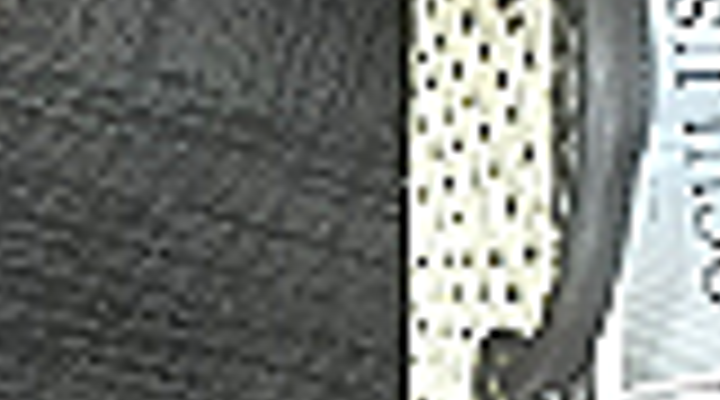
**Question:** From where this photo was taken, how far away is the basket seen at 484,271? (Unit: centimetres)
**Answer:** 27.3 centimetres

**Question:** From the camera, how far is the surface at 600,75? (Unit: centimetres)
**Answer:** 15.7 centimetres

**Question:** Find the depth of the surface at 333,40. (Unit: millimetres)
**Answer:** 374 millimetres

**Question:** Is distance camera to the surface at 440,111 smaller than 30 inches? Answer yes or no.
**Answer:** yes

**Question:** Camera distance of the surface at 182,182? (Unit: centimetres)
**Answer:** 35.5 centimetres

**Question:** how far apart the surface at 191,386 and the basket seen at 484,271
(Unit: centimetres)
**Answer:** 14.5 centimetres

